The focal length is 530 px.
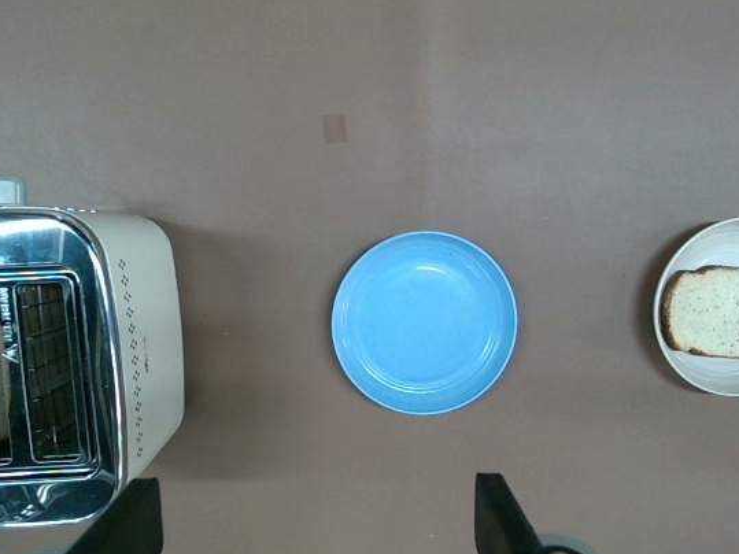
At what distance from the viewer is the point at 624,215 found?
0.592m

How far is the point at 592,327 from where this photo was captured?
1.972ft

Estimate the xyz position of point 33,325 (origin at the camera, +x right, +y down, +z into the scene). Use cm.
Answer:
(-26.1, 3.8, 40.1)

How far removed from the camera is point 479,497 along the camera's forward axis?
0.467ft

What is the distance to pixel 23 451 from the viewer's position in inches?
15.67

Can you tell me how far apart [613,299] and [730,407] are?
19.3 centimetres

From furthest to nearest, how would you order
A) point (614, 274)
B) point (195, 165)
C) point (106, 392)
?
point (614, 274) → point (195, 165) → point (106, 392)

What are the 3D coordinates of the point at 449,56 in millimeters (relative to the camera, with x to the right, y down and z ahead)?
(84, -232, 564)

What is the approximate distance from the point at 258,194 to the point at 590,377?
1.389 feet

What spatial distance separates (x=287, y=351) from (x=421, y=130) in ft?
0.916

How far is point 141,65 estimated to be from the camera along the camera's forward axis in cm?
54.6

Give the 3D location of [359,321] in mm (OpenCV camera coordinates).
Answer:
(-11, 48, 575)

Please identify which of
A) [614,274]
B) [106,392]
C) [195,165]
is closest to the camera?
[106,392]

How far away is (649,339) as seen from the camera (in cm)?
60.6

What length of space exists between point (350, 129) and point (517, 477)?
435 millimetres

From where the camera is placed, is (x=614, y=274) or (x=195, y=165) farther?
(x=614, y=274)

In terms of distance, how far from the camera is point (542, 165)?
58.1 centimetres

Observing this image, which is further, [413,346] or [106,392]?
[413,346]

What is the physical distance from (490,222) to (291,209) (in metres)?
0.216

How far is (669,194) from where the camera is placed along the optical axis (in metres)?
0.592

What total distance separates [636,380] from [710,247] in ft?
0.549

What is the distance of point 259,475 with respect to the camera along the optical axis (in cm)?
59.3
